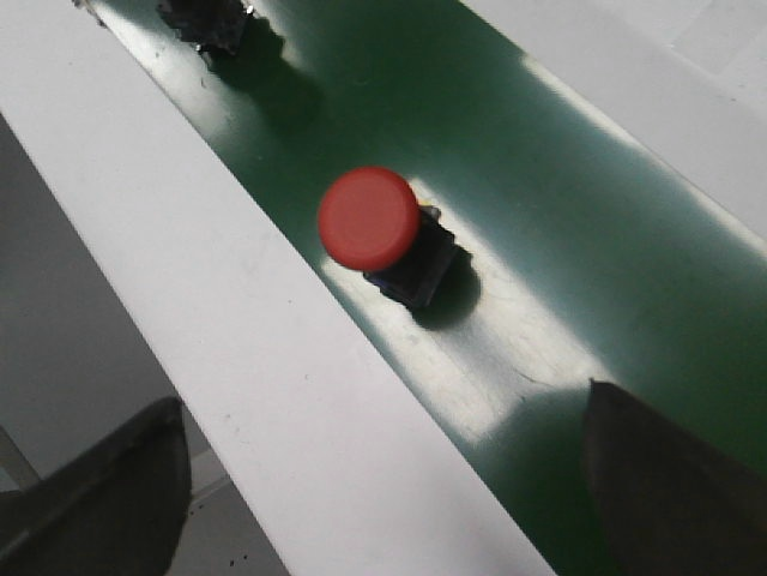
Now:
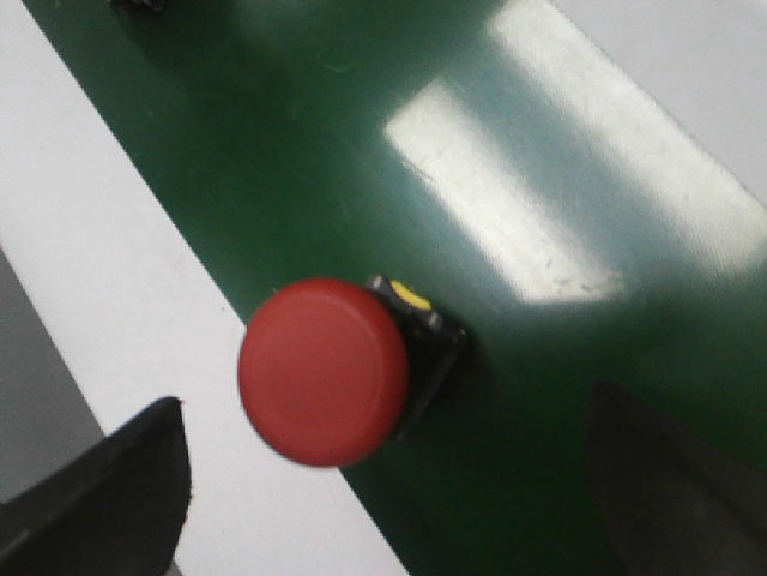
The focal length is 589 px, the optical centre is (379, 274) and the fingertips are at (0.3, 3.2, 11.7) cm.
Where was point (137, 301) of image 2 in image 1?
[218, 302]
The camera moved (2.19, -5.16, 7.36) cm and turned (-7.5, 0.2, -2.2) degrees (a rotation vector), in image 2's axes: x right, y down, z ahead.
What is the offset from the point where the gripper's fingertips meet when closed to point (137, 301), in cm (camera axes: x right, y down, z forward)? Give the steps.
Match in image 1: (218, 302)
Lens distortion: small
Corrected for the turn = (218, 302) rotated by (7.5, -0.2, 2.2) degrees = (216, 218)
Parallax in y = 218 − 301 = -83 px
Pixels from centre = 218 − 274 = -56 px
Depth = (focal length × move down − pixels from centre × move ahead) ÷ parallax = (589 × (-5.16) − (-56) × 7.36) ÷ (-83) = (-3039.24 − (-412.16)) ÷ (-83) = -2627.08 ÷ (-83) = 31.7 cm
Right of the camera = (x − centre x) × depth ÷ focal length = (137 − 379) × 31.7 ÷ 589 = -13.0 cm
Down from the camera = (y − centre y) × depth ÷ focal length = (301 − 274) × 31.7 ÷ 589 = 1.5 cm
From the fingertips = (right, down, depth) − fingertips = (-13.0, 1.5, 31.7) − (0.3, 3.2, 11.7) = (-13.3, -1.7, 20.0) cm
Between the fingers? no
